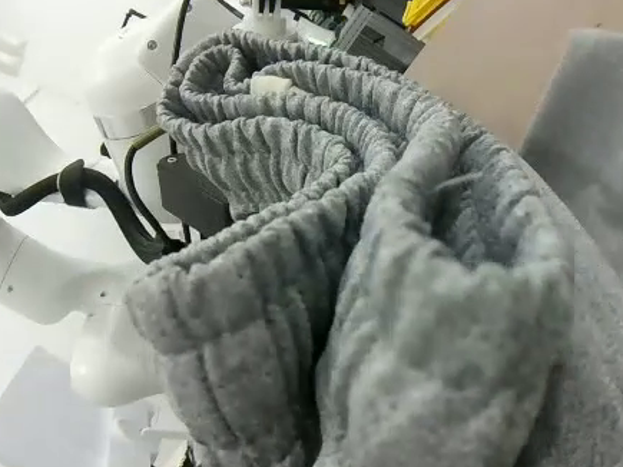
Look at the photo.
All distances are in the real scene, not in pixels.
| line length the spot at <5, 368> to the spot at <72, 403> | 73.5 in |
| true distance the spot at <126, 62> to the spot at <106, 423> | 37.0 in |
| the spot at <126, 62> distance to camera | 13.0 in |
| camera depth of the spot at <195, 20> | 12.2 in |
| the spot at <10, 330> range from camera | 102.6 in |
